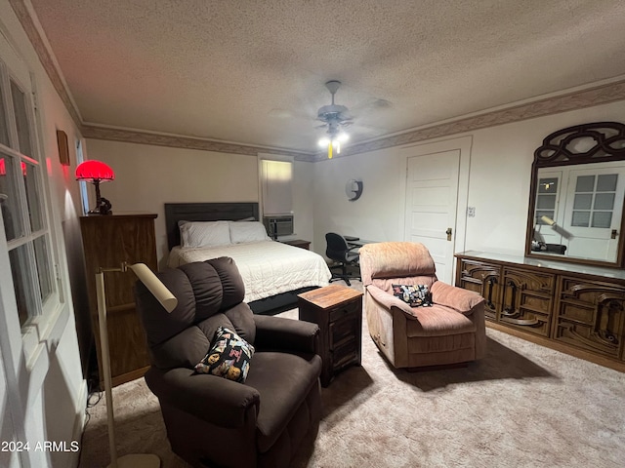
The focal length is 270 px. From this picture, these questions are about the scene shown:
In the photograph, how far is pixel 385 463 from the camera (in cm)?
143

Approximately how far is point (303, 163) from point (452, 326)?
13.6ft

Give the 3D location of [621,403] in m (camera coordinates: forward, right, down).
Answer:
(1.83, 2.08, 1.14)

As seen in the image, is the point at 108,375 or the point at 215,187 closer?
the point at 108,375

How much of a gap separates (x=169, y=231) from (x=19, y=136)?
9.66 ft

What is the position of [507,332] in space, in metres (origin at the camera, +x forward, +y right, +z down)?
(2.76, 1.98, 1.01)

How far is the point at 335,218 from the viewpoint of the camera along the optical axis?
523cm

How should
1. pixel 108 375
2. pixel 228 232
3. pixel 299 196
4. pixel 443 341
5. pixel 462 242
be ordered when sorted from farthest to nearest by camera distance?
pixel 299 196 → pixel 228 232 → pixel 462 242 → pixel 443 341 → pixel 108 375

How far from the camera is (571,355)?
2359 mm

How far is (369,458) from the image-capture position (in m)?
1.45

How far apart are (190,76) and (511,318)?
3667 mm

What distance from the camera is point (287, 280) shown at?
3.11 metres

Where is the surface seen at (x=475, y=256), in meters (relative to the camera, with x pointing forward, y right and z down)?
(2.92, 1.75, 0.25)

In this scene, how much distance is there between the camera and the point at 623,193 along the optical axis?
231cm

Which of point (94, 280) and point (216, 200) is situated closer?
point (94, 280)

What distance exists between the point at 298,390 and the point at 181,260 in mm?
2642

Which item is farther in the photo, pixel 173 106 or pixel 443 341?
pixel 173 106

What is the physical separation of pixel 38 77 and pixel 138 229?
3.35ft

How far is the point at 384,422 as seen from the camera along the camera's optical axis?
1688mm

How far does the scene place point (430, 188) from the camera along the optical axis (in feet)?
12.1

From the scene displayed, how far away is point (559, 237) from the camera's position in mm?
2686

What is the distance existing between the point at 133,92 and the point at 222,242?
210 cm

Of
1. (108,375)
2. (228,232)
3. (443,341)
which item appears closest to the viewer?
(108,375)
